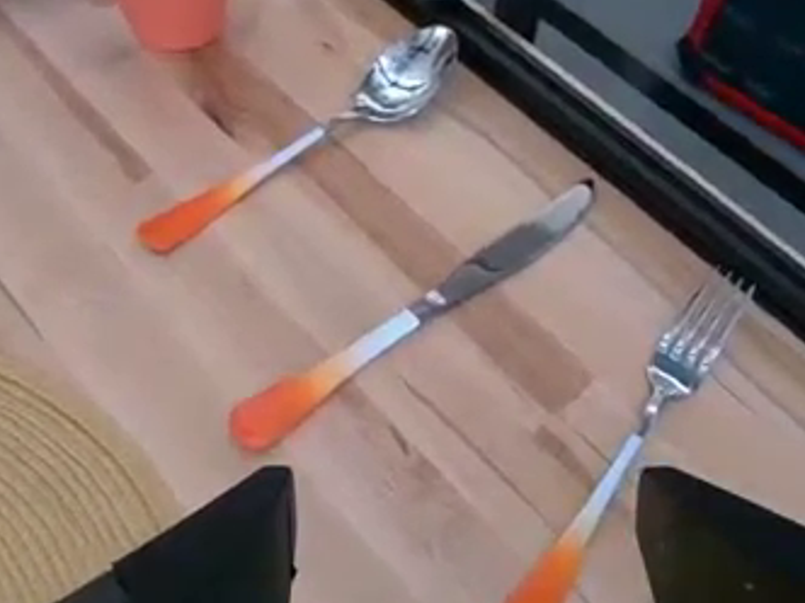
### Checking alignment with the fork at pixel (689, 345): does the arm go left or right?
Right.

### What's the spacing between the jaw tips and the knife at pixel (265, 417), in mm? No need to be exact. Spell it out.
Two hundred fifty millimetres.

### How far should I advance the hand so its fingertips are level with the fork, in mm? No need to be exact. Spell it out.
Two hundred sixty-seven millimetres.

